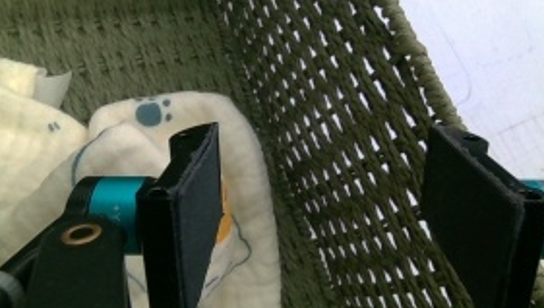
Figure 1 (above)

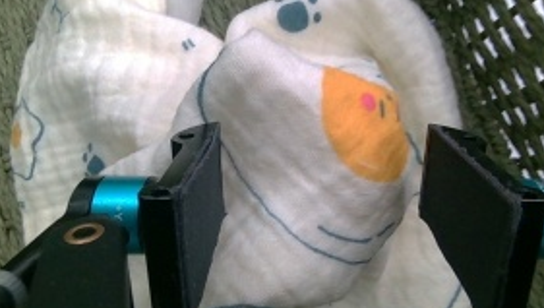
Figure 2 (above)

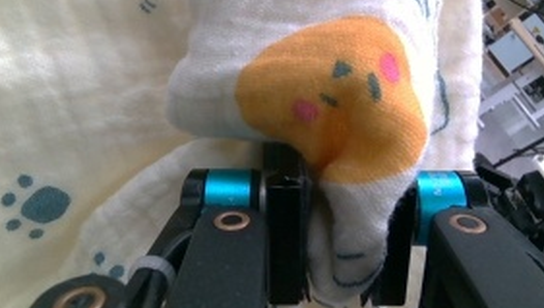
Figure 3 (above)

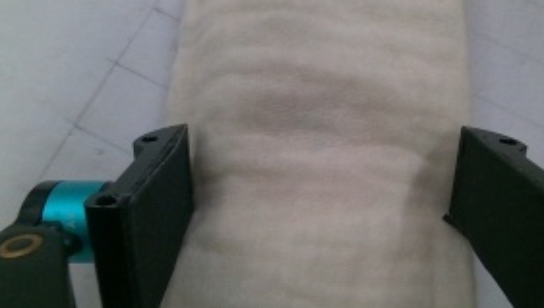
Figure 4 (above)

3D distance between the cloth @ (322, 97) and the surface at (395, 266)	37 millimetres.
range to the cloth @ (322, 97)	88 millimetres.
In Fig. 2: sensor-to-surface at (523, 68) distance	144 millimetres.
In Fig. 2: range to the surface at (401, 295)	136 millimetres.
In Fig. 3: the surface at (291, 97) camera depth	80 millimetres.
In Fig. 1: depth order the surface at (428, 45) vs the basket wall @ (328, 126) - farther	The surface at (428, 45).
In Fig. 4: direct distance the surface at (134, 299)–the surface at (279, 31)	58 millimetres.
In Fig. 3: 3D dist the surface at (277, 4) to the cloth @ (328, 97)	23 millimetres.
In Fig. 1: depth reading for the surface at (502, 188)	72 millimetres.
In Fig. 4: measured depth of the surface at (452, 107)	93 millimetres.
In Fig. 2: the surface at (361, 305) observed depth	143 millimetres.
